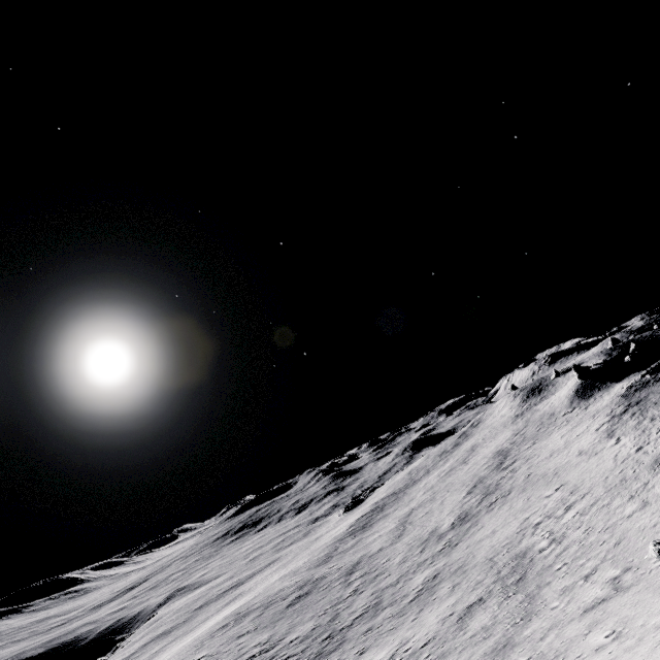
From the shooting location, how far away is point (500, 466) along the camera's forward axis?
49.7 metres

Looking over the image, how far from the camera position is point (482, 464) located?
190 ft

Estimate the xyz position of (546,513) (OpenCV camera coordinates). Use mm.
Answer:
(18822, 15947, 28750)

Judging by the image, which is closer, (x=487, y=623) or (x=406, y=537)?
(x=487, y=623)

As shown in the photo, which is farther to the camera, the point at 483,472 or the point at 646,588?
the point at 483,472

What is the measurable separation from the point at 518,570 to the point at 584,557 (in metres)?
5.24

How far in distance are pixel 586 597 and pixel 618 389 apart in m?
46.8

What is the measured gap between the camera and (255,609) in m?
44.6

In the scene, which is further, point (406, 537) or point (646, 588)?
point (406, 537)

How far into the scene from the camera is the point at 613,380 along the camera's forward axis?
187 feet

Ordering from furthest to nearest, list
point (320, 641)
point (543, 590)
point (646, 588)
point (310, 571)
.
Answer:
1. point (310, 571)
2. point (320, 641)
3. point (543, 590)
4. point (646, 588)

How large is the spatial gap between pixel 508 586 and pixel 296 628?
2260 centimetres

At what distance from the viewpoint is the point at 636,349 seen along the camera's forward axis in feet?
238

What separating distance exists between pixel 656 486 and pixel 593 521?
4572 mm

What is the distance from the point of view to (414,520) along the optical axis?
167ft

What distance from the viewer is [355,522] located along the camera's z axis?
73.8 metres

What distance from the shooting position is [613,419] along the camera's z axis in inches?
1586

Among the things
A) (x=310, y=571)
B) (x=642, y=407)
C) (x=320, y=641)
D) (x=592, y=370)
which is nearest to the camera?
(x=320, y=641)

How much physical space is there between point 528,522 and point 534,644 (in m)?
16.3

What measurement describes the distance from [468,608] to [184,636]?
2398 inches

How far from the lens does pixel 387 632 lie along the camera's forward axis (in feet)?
81.4

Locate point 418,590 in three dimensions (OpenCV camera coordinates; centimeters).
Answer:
(772, 2278, 2888)

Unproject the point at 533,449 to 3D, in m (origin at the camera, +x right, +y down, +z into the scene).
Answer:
(29.78, 17.42, 48.25)
